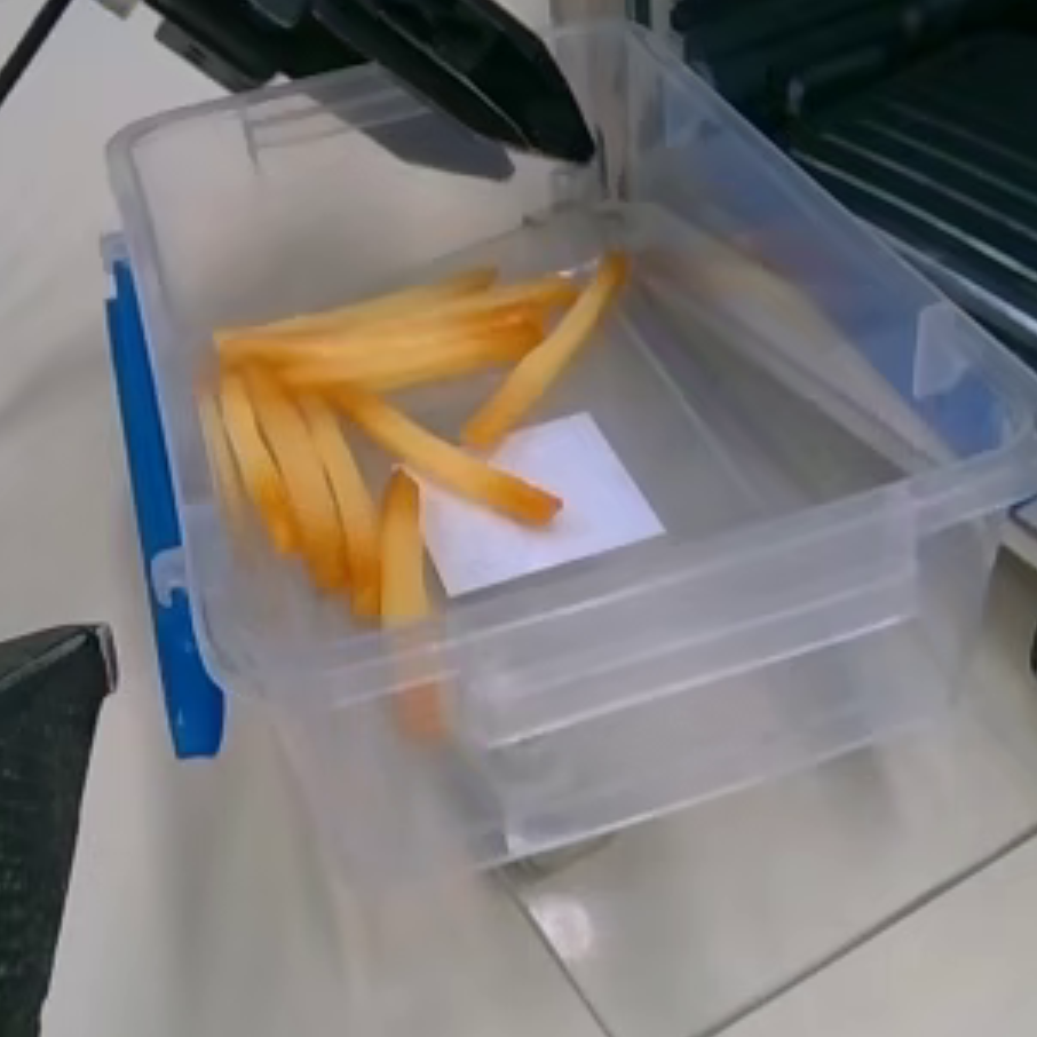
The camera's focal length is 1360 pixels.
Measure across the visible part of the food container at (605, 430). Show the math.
Actual size: about 14.0 cm
Endpoints: (184, 516), (1005, 350)
Apparent size = sqrt((1005 - 184)^2 + (516 - 350)^2) = 838 px
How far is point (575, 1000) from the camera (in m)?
0.247
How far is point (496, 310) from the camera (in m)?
0.340
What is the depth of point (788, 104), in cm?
41.1
